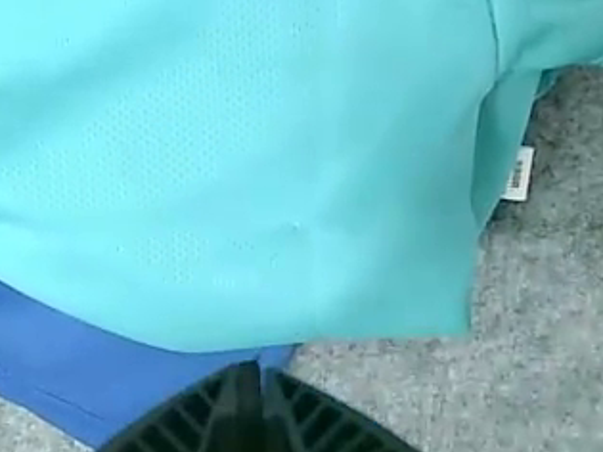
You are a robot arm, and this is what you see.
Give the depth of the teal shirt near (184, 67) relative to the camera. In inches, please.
Around 7.0 inches.
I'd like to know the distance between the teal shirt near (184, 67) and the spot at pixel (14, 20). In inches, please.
Around 1.6 inches.
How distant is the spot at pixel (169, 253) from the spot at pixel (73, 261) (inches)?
Around 0.9 inches.
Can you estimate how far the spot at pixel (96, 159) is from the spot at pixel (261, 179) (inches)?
Around 1.4 inches.
